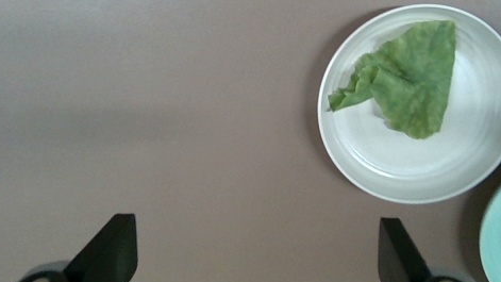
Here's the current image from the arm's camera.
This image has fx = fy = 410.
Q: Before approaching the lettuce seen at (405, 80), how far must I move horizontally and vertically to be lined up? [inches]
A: Jog 5.0 inches right and 1.7 inches up.
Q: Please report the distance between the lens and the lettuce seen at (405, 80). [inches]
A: The camera is 15.7 inches from the lettuce seen at (405, 80).
